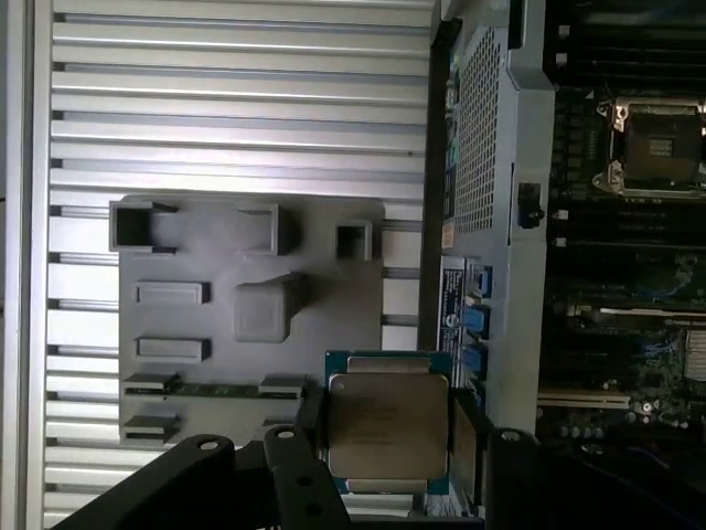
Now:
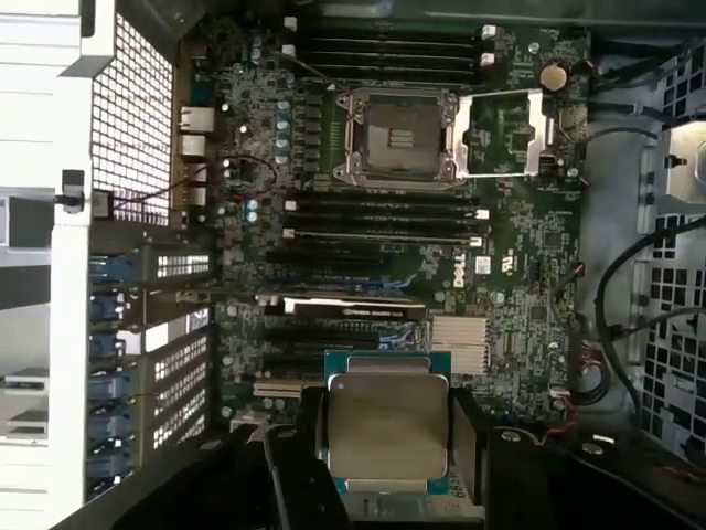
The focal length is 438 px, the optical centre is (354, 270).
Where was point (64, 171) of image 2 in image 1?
[521, 185]
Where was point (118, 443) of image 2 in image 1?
hidden
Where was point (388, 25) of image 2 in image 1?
[650, 34]
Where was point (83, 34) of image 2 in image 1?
[510, 46]
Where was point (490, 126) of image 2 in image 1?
out of view
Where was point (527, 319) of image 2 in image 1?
out of view
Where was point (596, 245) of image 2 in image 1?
out of view
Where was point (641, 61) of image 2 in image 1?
out of view
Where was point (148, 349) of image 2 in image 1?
hidden
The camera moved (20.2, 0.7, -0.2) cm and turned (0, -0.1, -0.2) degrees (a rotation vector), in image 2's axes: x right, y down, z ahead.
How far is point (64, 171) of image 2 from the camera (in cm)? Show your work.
In image 1: (521, 185)
Lens distortion: small
With the camera's turn undone = (521, 185) rotated by (0, 0.1, 0.2) degrees = (522, 186)
Disparity in x = 522 − 64 = 458 px
Pixels from centre = 522 − 354 = 168 px
Depth = (focal length × move right − pixels from centre × move ahead) ÷ disparity = (438 × 20.2 − 168 × (-0.2)) ÷ 458 = (8847.6 − (-33.6)) ÷ 458 = 8881.2 ÷ 458 = 19.4 cm
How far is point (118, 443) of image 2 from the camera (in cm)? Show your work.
In image 1: hidden, so can't triangulate
Estimated depth ≈ 23.0 cm
